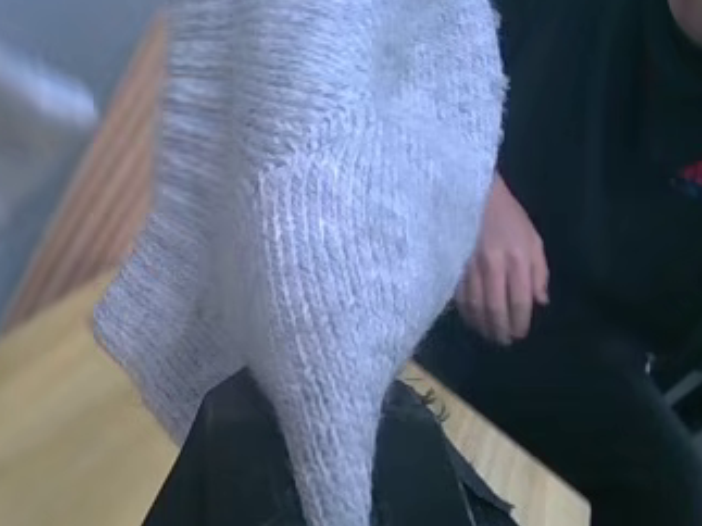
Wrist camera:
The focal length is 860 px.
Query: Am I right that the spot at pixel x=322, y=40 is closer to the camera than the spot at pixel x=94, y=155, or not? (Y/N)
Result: Y
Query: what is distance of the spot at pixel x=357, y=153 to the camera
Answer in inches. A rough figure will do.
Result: roughly 3 inches
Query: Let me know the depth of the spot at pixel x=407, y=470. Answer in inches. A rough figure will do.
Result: roughly 3 inches
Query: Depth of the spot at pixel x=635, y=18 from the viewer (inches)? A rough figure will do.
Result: roughly 35 inches
